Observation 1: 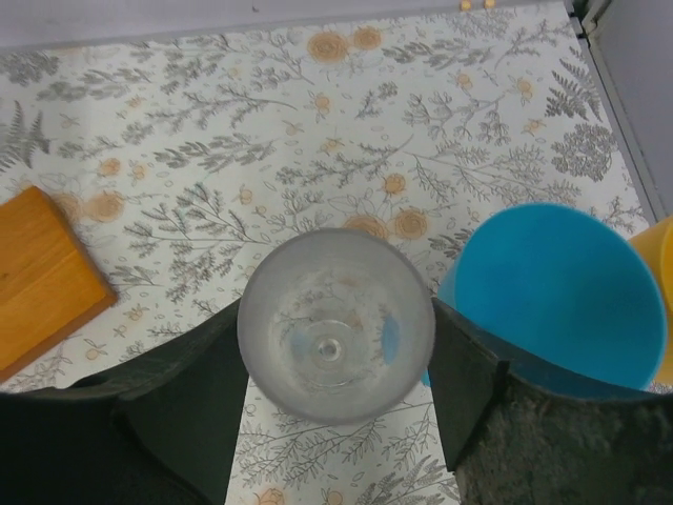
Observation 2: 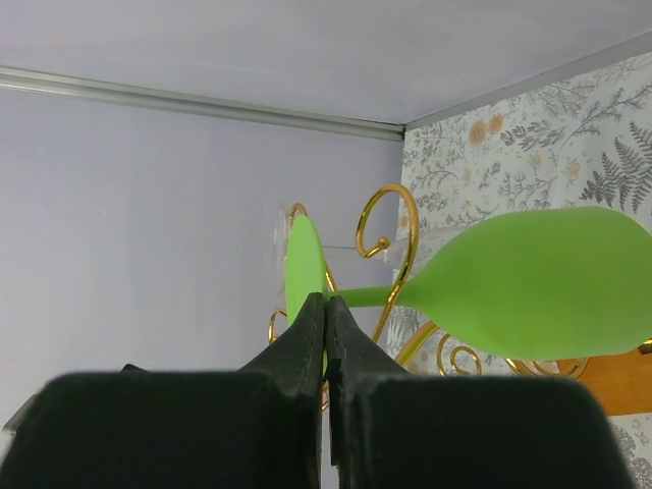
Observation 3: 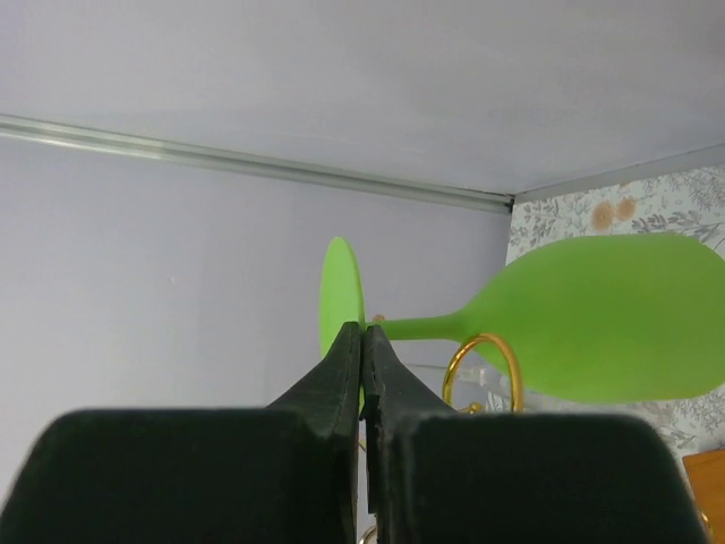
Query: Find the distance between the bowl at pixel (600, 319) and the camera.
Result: About 174 mm
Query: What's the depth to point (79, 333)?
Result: About 742 mm
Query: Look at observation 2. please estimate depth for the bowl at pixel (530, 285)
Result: About 170 mm
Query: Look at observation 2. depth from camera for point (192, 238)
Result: About 794 mm
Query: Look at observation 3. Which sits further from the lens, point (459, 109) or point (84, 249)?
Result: Point (84, 249)
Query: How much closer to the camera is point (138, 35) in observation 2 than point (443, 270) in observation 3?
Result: 372 mm
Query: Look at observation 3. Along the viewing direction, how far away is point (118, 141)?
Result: About 712 mm
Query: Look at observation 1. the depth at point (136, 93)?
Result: About 387 mm
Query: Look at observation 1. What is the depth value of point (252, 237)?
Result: About 343 mm
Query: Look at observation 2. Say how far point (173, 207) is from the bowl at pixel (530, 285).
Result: About 727 mm
